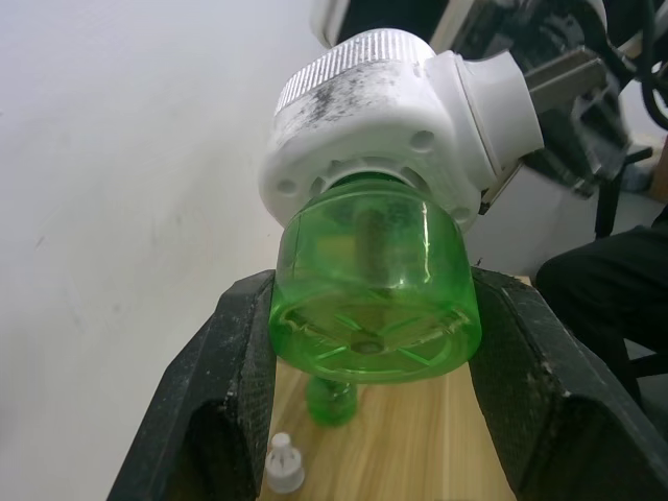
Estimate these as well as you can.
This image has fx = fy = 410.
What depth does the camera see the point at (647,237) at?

about 87.9 cm

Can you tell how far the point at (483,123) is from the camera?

about 9.3 cm

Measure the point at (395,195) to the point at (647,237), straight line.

about 104.9 cm

